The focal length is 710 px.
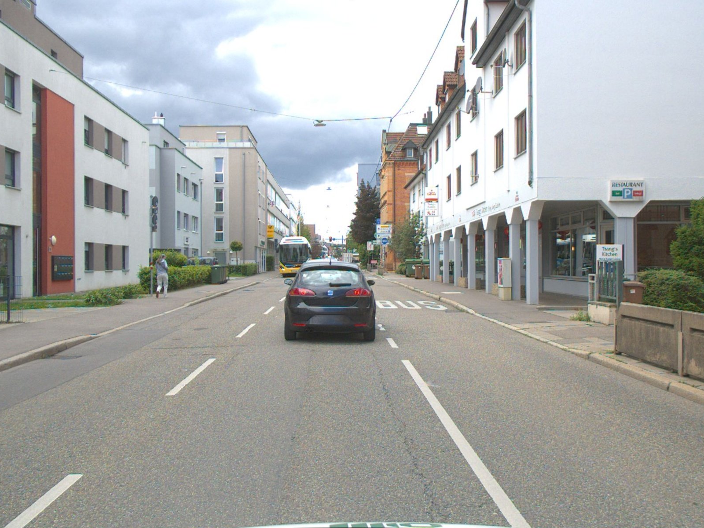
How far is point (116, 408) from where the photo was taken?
746 centimetres

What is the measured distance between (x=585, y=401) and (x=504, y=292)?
17.2 meters

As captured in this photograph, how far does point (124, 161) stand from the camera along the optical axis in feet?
135

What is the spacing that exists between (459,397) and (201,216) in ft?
192

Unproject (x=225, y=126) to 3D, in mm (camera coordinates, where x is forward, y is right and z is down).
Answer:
(71046, -12616, -13110)

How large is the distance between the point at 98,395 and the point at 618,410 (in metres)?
5.79

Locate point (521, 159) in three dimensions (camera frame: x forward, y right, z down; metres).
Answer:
(23.48, 5.61, -3.28)

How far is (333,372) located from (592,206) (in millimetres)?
17590

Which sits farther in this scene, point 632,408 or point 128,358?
point 128,358

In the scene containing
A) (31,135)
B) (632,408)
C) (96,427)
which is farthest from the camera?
(31,135)

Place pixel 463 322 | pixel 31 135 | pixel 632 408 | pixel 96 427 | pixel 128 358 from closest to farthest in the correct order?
pixel 96 427, pixel 632 408, pixel 128 358, pixel 463 322, pixel 31 135

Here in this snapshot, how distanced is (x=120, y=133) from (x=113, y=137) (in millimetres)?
1310

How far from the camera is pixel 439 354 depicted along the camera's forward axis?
11.6 m

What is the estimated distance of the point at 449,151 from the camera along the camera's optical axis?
3957 centimetres

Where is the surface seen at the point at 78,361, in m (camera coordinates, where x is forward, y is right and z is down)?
(11.33, -4.36, 1.48)

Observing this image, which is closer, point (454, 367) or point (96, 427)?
point (96, 427)

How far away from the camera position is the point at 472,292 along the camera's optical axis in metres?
28.8

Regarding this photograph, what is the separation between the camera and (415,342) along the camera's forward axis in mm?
13217

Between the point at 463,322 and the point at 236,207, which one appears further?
the point at 236,207

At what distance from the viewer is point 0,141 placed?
2515 cm

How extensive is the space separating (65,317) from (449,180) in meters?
26.5

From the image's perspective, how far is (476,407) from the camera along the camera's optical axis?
7.43 metres

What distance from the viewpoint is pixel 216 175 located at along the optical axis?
69641 millimetres
